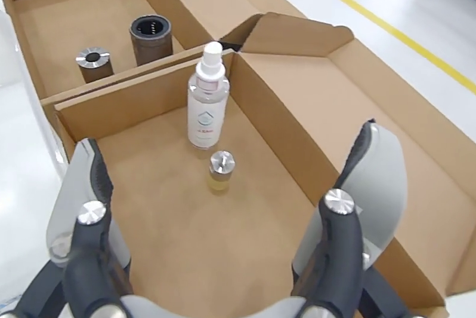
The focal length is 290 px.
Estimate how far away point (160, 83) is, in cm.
32.9
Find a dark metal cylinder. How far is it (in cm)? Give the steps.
Position in the image: (148, 39)
Edges: (132, 42), (171, 34)
Size in the image = sqrt((171 - 132)**2 + (42 - 34)**2) = 40 px
Physical size ~ 4.8 cm
Depth = focal length * physical size / size in the image = 290 * 4.8 / 40 = 34.8 cm
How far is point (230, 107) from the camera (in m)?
0.390
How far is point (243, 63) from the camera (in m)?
0.351
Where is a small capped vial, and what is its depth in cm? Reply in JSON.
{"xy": [221, 173], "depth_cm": 28.6}
